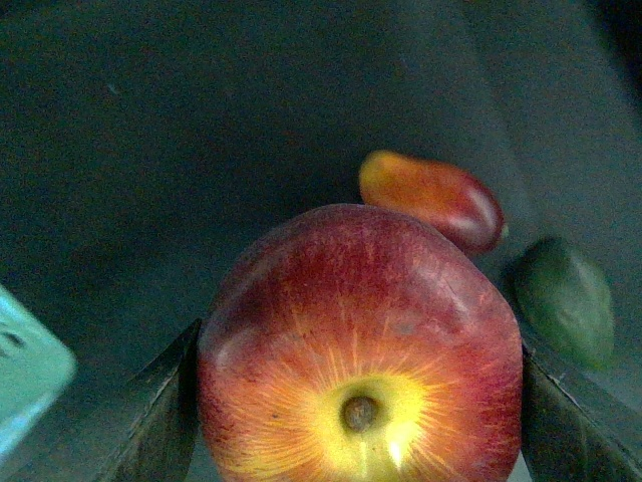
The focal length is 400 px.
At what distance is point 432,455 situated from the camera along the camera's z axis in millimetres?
75

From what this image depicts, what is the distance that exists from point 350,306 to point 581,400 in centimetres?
4.5

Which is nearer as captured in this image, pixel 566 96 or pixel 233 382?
pixel 233 382

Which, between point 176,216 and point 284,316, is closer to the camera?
point 284,316

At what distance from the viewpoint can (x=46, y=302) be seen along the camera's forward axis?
388 millimetres

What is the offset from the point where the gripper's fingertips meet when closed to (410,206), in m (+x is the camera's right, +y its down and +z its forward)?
(0.065, -0.054, 0.224)

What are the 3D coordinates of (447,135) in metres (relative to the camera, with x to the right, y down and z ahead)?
(0.124, -0.109, 0.392)

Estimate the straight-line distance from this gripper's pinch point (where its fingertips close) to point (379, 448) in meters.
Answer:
0.029

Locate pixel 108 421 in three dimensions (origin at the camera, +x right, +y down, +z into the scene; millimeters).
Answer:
(-35, 29, 65)

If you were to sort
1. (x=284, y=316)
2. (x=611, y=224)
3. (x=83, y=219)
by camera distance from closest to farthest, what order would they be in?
(x=284, y=316) → (x=611, y=224) → (x=83, y=219)

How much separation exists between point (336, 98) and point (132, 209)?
240 mm

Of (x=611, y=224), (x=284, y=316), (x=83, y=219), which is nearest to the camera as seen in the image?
(x=284, y=316)

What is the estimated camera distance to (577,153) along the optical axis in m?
0.368

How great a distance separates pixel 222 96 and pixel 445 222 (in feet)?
0.928

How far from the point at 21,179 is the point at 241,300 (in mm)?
487

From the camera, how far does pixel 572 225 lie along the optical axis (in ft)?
1.137

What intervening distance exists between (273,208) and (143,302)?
0.151 m

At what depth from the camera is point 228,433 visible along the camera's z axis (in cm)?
7.5

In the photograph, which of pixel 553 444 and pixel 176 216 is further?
pixel 176 216

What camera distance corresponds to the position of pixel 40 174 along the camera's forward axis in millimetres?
435

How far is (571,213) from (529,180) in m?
0.046

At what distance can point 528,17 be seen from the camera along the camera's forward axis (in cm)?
42.4

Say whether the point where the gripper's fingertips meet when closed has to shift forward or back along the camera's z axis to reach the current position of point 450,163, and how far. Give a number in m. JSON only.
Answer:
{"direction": "forward", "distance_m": 0.281}

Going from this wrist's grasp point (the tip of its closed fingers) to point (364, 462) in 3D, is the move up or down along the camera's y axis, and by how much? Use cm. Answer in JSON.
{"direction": "down", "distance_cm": 1.9}

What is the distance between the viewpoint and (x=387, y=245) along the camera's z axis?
0.242 feet

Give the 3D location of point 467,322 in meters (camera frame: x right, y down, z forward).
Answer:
(0.027, 0.014, 0.072)

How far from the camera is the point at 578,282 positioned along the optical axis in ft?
0.906
